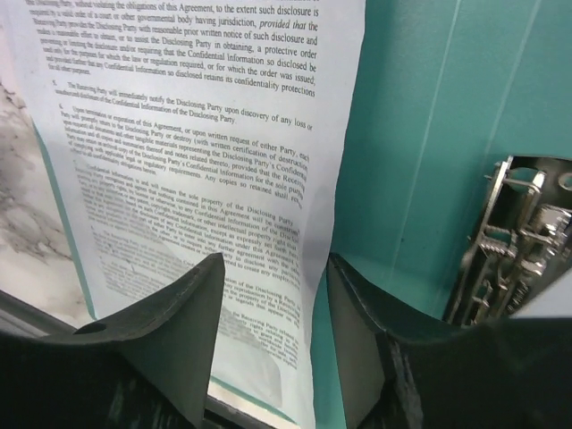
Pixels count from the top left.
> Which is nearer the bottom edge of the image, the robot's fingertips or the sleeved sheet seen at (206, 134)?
The robot's fingertips
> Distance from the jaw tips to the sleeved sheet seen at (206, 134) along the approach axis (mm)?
55 millimeters
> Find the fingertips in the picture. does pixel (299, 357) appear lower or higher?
Lower
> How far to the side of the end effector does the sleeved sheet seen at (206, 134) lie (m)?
Left: 0.032 meters
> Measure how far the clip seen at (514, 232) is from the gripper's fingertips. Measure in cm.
9.0 centimeters
